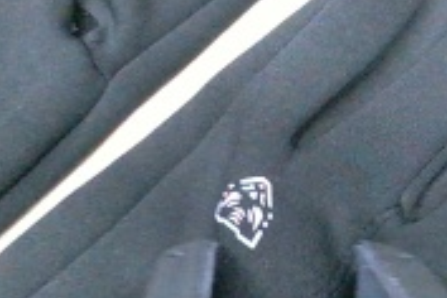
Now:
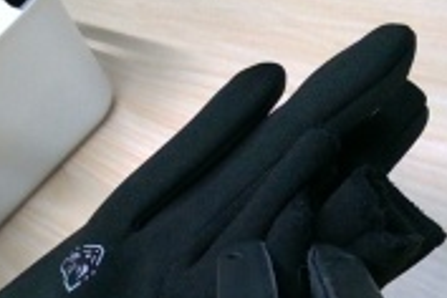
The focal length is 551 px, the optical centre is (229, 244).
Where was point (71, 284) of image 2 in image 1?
moved
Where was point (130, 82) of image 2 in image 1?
out of view
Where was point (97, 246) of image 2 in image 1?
moved
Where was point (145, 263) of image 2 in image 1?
moved
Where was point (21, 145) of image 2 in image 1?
out of view
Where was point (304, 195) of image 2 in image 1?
moved
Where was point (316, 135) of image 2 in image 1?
moved
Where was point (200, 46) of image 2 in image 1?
out of view
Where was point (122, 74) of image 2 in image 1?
out of view
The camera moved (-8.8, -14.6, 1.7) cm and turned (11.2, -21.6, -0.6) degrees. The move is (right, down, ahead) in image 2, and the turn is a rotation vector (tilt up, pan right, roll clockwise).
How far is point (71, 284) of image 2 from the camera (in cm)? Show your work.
Match in image 1: it moved, so can't triangulate
Estimated depth ≈ 13.1 cm
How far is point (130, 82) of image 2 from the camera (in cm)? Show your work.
Match in image 1: out of view, so can't triangulate
Estimated depth ≈ 40.5 cm
